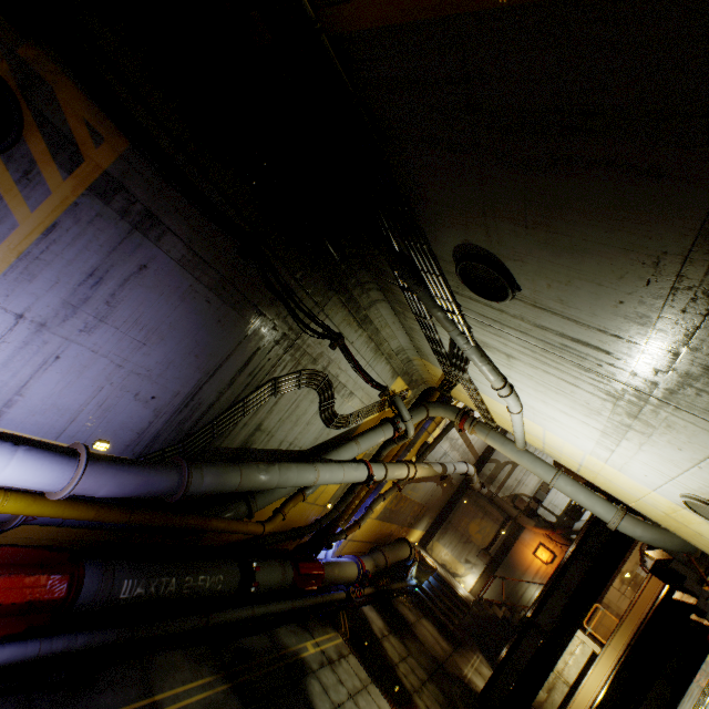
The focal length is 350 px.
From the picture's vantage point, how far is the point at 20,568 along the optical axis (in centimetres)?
435

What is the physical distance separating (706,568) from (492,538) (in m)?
9.31

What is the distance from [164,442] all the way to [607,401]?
694cm

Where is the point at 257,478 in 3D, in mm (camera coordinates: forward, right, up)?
(6281, -1718, -2189)

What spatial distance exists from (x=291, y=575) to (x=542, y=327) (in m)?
8.34

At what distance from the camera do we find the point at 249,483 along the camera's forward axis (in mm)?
6156

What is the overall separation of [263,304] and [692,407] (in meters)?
5.92

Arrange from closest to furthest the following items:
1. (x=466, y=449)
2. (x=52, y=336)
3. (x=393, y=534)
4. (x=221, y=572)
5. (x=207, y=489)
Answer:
1. (x=52, y=336)
2. (x=207, y=489)
3. (x=221, y=572)
4. (x=393, y=534)
5. (x=466, y=449)

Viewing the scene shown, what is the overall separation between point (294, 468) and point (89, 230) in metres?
5.12

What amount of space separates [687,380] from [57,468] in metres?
6.69

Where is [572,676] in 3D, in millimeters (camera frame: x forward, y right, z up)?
(14445, 8870, -13114)

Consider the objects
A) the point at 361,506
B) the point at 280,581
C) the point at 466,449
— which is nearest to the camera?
the point at 280,581

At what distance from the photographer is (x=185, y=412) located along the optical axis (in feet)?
19.9

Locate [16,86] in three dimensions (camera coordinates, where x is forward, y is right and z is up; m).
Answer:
(3.28, -3.13, 2.47)

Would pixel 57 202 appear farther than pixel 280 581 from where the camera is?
No

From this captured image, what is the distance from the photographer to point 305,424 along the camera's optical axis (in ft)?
27.8

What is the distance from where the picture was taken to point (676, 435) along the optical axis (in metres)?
4.54

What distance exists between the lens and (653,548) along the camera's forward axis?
1081cm

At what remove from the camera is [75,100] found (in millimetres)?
3572

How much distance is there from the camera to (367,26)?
269 cm

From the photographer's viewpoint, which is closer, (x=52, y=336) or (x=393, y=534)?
(x=52, y=336)

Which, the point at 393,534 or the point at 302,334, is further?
the point at 393,534

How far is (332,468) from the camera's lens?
8.10 meters
